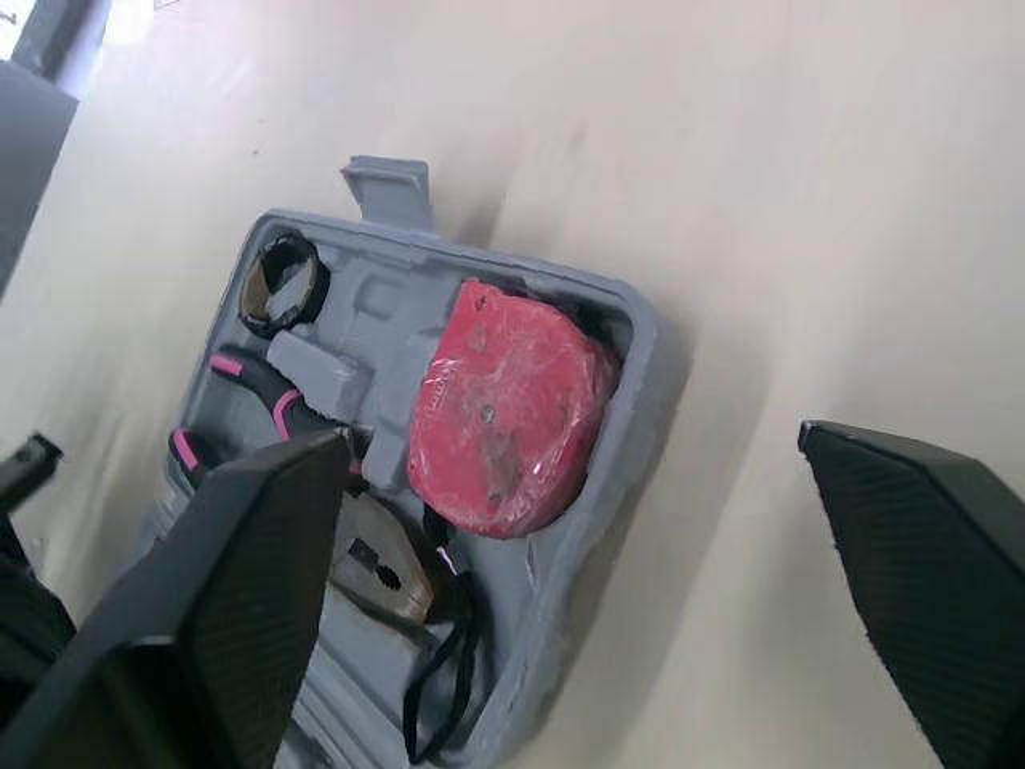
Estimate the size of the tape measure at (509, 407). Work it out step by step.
Actual size ≈ 5.5 cm
Edge pixels: (467, 530), (546, 305)
Size in pixels = √((546 - 467)² + (530 - 305)²) = 238 px
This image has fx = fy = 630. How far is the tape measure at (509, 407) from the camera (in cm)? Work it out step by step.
Distance from the camera = focal length · actual size / size in pixels = 630 · 5.5 / 238 = 14.6 cm
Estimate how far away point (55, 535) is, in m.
0.393
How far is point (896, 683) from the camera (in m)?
0.077
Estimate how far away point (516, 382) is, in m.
0.147
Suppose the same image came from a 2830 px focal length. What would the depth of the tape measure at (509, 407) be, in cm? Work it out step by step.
Distance from the camera = focal length · actual size / size in pixels = 2830 · 5.5 / 238 = 65.4 cm
